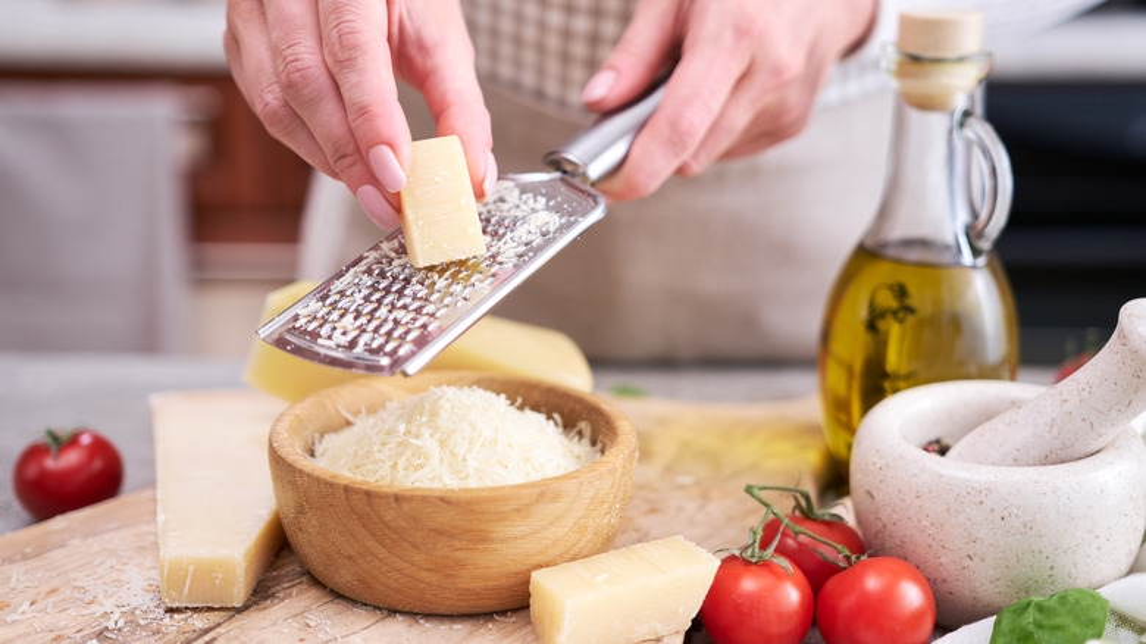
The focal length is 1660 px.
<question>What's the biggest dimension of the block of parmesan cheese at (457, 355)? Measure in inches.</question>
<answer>About 6.2 in, I think.</answer>
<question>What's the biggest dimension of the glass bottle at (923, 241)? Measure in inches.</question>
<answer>About 8.0 in, I think.</answer>
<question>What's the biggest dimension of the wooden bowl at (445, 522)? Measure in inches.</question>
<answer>About 5.0 in, I think.</answer>
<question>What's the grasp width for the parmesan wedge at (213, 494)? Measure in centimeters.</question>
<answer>Just about 4.7 cm.</answer>
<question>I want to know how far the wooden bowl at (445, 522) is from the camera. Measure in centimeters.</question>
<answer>Its depth is about 59.3 cm.</answer>
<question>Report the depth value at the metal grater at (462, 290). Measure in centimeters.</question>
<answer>Approximately 62.4 cm.</answer>
